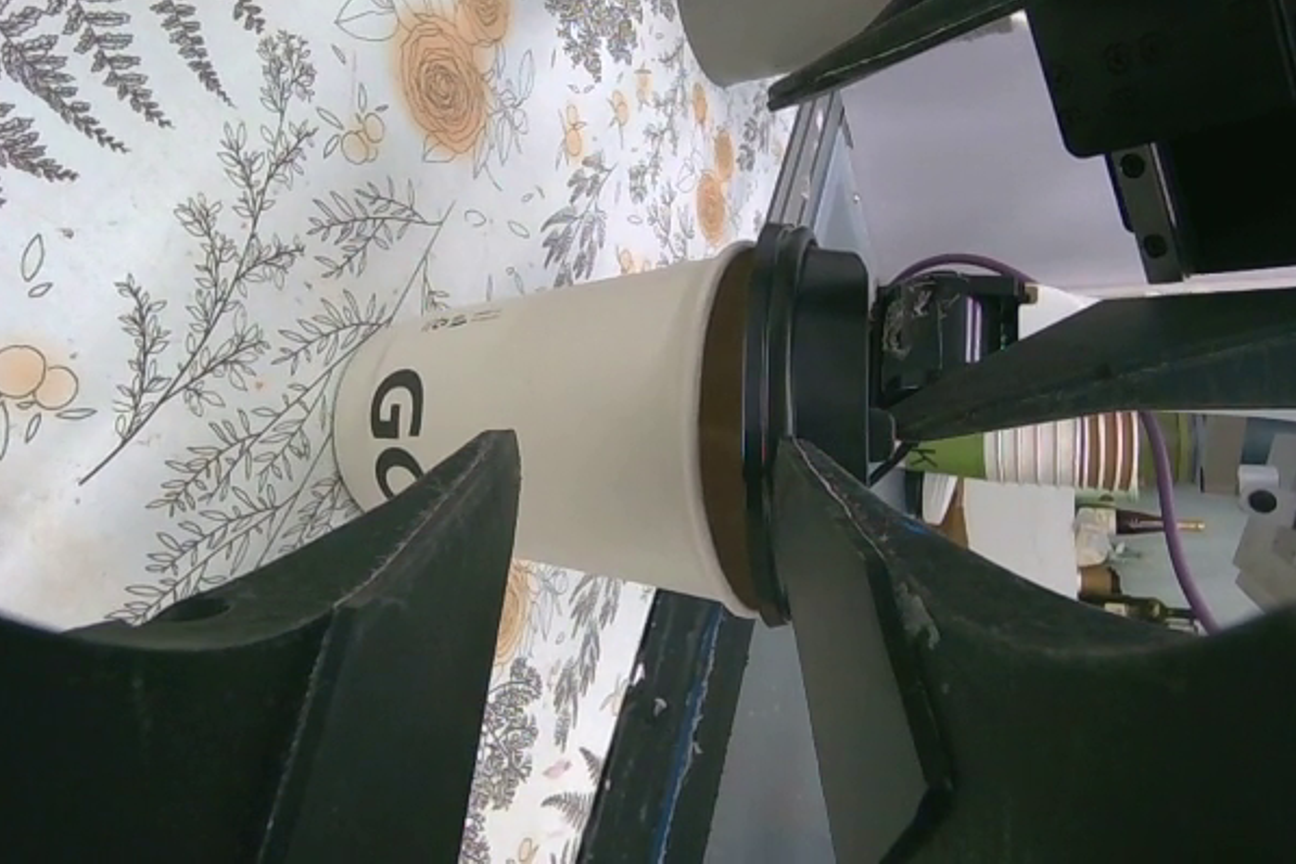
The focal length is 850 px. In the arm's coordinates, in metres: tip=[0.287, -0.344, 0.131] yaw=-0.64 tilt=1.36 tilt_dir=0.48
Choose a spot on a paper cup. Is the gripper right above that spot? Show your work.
Paper cup: at (615, 376)
Where the gripper would land: (220, 466)
Error right in the picture: about 0.013 m
Error up in the picture: about 0.017 m
Picture right, in the arm's axes = (cos(yaw), sin(yaw)) = (cos(-0.64), sin(-0.64)) = (0.802, -0.597)
Picture up, in the arm's axes = (-sin(yaw), cos(yaw)) = (0.597, 0.802)
Move = error right * picture right + error up * picture up = 0.013 * (0.802, -0.597) + 0.017 * (0.597, 0.802) = (0.021, 0.006) m
Target = tip + move = (0.287, -0.344) + (0.021, 0.006) = (0.308, -0.338) m
Length of the move = sqrt(0.021^2 + 0.006^2) = 0.022 m
Lined up (within 0.02 m)? 0.022 >= 0.02, so no
